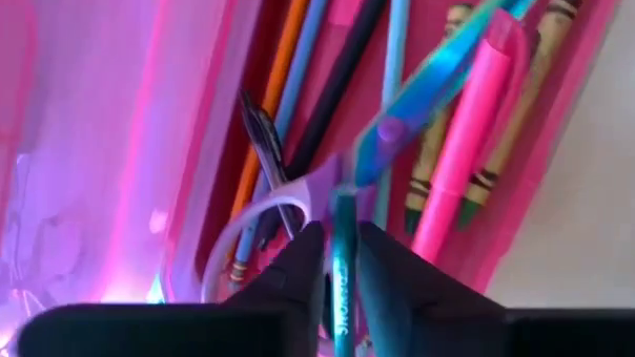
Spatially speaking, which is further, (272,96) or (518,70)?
(272,96)

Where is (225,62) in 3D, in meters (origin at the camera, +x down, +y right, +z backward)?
(-0.059, -0.047, -0.172)

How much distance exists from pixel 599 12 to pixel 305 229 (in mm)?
122

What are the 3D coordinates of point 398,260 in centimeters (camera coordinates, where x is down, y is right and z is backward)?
(1.9, 1.8, -7.7)

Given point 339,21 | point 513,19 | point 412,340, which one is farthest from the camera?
point 339,21

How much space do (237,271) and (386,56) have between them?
129 mm

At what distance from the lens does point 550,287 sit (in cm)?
12.4

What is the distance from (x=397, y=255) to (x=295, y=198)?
0.075 meters

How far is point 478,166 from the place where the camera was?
0.403ft

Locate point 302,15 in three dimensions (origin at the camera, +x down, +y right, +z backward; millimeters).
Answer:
(-78, -7, -161)

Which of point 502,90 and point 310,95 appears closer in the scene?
point 502,90

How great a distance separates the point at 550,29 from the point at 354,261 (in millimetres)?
99

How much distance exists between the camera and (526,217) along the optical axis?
127 mm

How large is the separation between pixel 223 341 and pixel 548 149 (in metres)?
0.131

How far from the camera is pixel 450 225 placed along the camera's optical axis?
5.08 inches

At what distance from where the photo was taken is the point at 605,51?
0.381 ft

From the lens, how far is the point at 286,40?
16.3cm

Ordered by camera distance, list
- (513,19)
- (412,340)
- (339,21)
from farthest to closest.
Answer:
1. (339,21)
2. (513,19)
3. (412,340)

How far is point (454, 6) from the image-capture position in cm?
12.8

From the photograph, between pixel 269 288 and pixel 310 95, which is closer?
pixel 269 288

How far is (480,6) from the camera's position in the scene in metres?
0.117

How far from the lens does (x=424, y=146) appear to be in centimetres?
13.6

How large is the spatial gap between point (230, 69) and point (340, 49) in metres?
0.057
